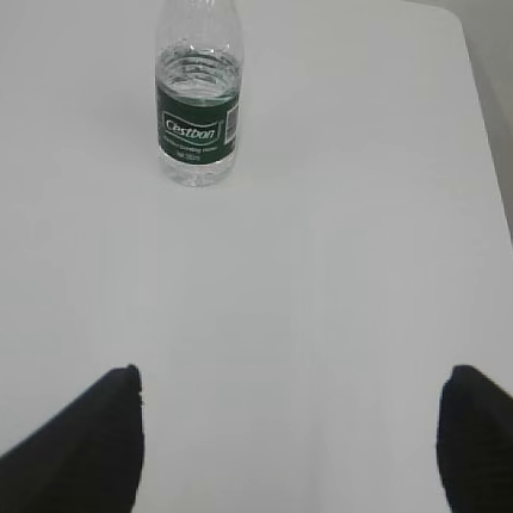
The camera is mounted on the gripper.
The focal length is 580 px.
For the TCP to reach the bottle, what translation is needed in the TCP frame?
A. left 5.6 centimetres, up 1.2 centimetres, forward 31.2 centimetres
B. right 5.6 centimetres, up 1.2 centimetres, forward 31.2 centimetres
A
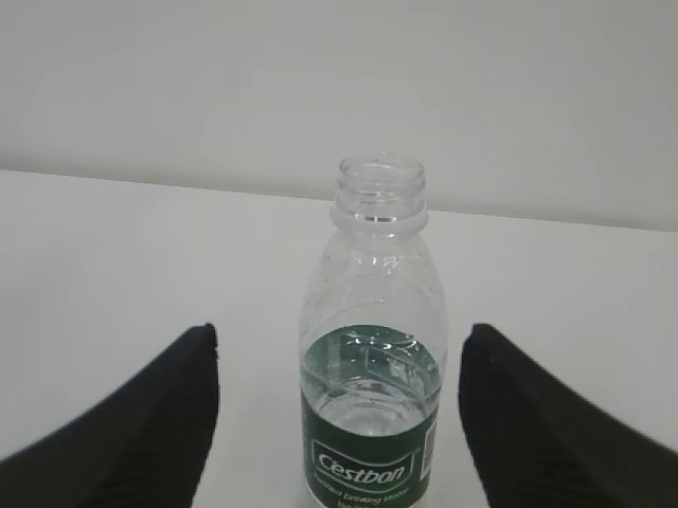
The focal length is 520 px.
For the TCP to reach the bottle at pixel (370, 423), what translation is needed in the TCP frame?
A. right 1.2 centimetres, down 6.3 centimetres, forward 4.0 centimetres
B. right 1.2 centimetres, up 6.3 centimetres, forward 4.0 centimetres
A
